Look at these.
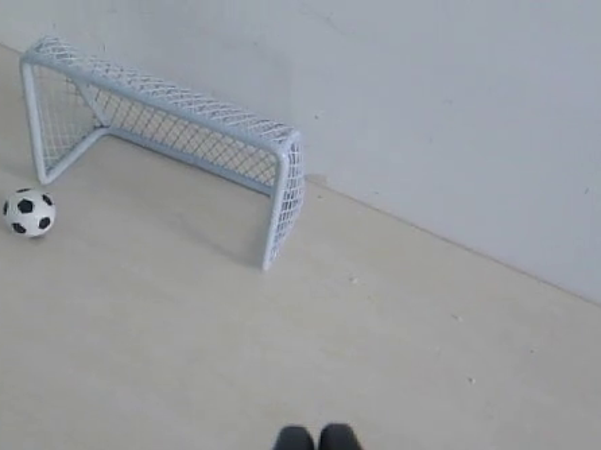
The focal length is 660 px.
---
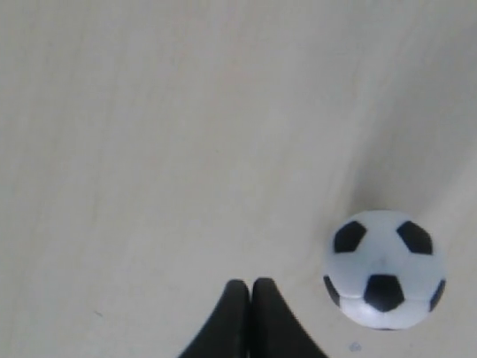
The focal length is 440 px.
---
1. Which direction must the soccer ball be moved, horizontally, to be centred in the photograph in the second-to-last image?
Right
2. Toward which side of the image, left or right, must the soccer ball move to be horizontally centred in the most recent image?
Left
